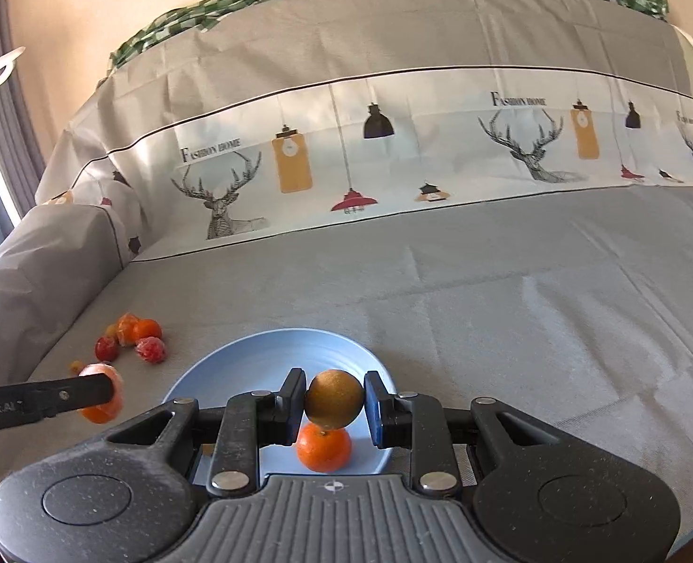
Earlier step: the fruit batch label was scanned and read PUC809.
Q1. How far away does the round tan-brown fruit seen at 334,399 sit from the point where this was shot? Answer in a sentence.
A1. Looking through the camera, the round tan-brown fruit seen at 334,399 is about 0.122 meters away.

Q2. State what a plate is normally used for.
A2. Holding or serving food

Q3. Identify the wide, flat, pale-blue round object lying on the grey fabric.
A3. It is a pale-blue plate.

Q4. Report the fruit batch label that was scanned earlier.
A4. PUC809

Q5. Tell me how far into the scene the round pale-blue plate seen at 226,371 sits, measured from the camera. Answer in a sentence.
A5. Relative to the camera, the round pale-blue plate seen at 226,371 sits at a depth of 0.310 meters.

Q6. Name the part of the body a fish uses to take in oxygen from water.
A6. A fish uses its gills to take in oxygen from water.

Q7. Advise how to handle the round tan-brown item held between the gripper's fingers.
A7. Keep a gentle, steady grip on it so it is neither squashed nor dropped.

Q8. How far does the surface at 416,117 lie from the point of view of this shot? Answer in a sentence.
A8. From the lens, the surface at 416,117 is about 0.596 meters away.

